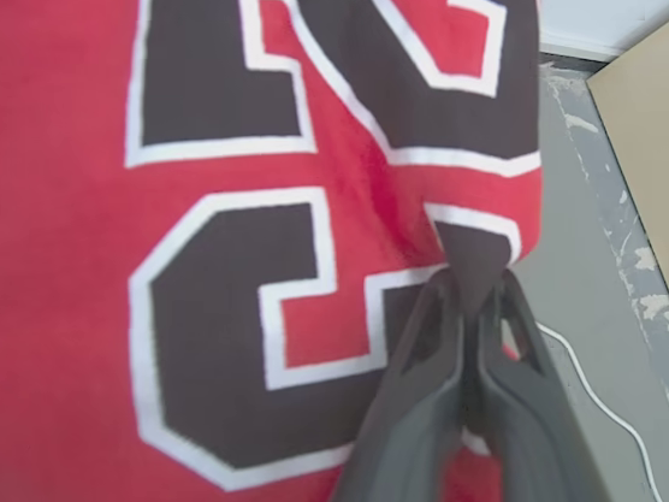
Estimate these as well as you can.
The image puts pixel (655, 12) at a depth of 864 millimetres.
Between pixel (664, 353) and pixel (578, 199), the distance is 299 millimetres.
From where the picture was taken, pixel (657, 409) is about 826 millimetres away.
